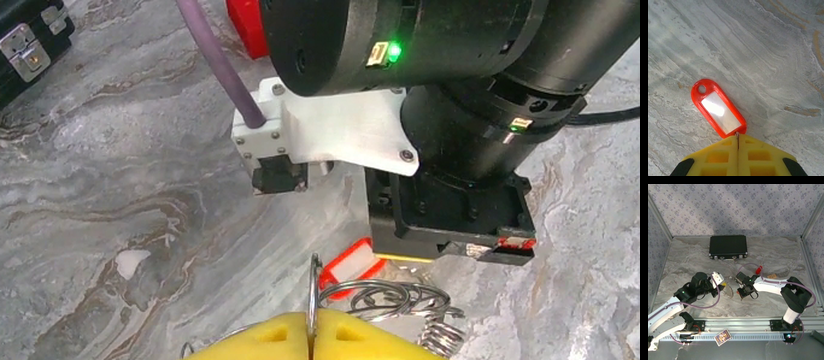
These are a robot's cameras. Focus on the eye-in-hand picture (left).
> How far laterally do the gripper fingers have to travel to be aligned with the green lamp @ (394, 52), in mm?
20 mm to the right
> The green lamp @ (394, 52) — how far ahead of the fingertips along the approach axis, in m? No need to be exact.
0.04 m
